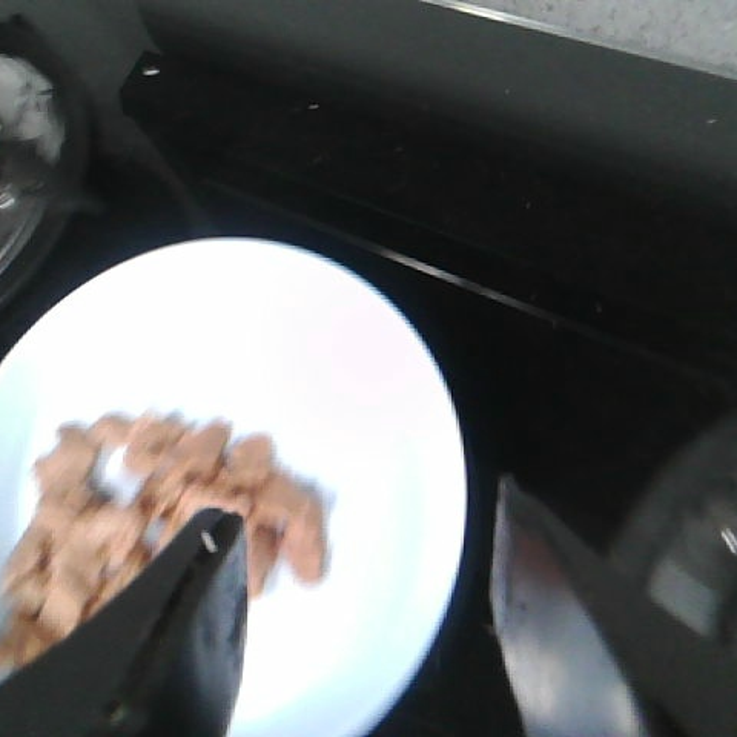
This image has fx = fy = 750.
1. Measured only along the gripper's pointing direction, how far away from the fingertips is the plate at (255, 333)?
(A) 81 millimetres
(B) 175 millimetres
B
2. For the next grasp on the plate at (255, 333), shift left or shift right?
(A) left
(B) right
A
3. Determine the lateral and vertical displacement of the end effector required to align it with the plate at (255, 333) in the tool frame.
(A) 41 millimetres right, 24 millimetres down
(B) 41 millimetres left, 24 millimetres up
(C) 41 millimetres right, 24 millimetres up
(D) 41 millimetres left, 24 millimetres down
D
